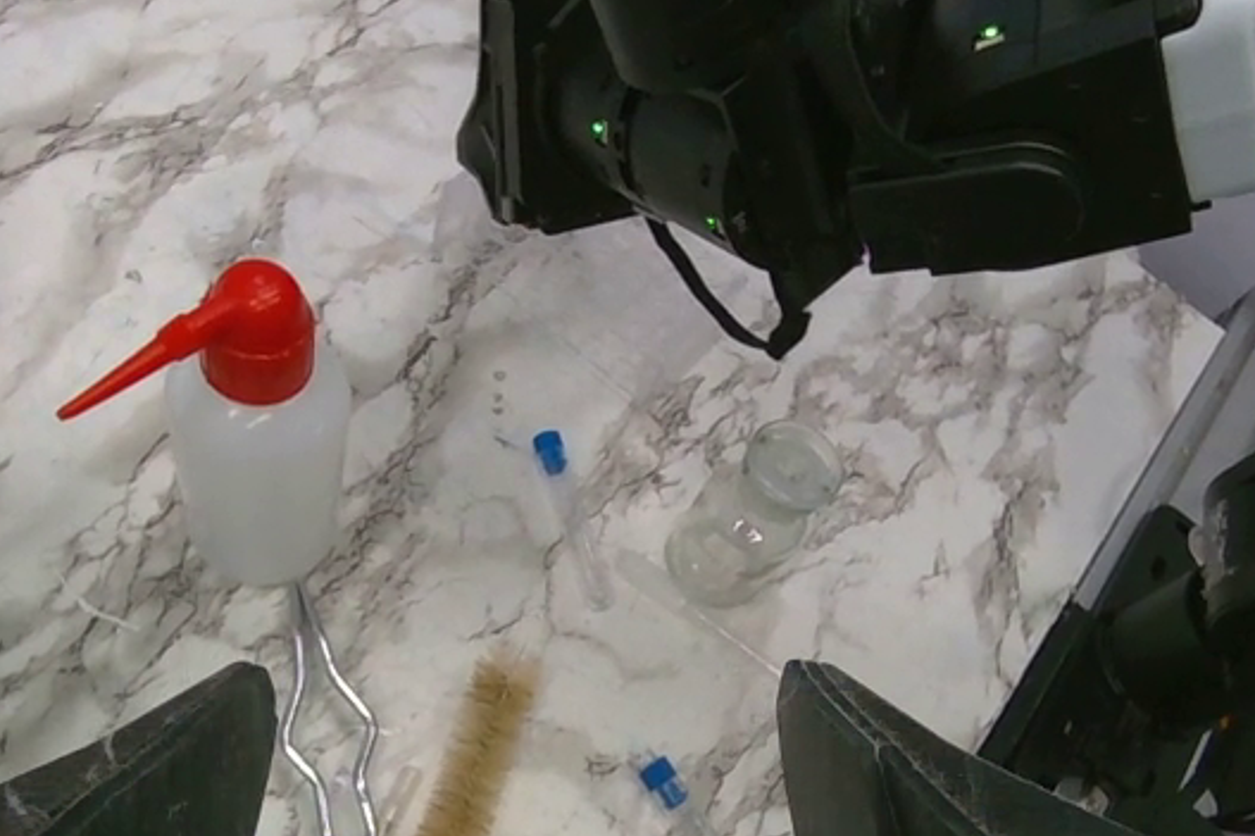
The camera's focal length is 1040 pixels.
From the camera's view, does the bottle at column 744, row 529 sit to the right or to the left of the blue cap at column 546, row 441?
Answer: right
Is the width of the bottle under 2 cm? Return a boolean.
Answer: false
